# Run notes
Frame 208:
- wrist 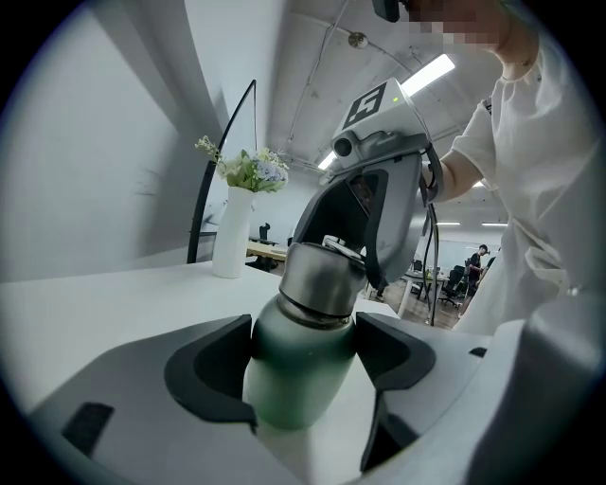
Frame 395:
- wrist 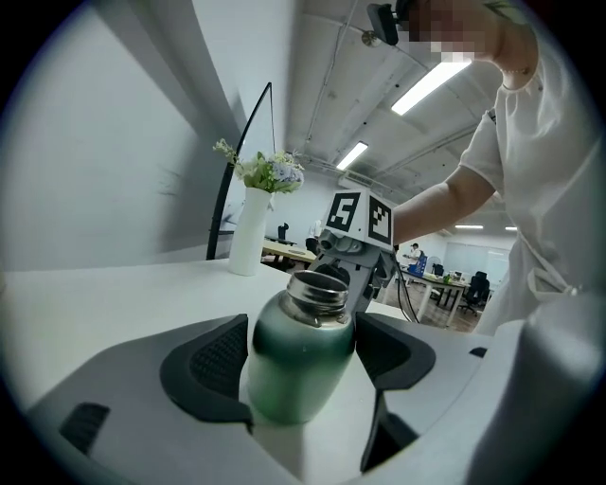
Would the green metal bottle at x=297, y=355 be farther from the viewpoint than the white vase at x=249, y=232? no
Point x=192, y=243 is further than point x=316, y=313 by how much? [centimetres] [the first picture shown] 45.2 cm
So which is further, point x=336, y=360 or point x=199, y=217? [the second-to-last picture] point x=199, y=217
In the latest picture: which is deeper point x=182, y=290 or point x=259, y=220 point x=259, y=220
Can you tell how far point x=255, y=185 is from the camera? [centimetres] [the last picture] 35.1 cm
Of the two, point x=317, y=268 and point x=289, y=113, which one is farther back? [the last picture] point x=289, y=113
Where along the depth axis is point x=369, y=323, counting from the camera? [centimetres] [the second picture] 8.6 cm
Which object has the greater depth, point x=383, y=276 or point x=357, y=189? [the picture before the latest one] point x=357, y=189
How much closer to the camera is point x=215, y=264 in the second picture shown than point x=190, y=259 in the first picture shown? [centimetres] 16.3 cm
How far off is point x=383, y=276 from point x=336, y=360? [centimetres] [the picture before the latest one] 7.1 cm
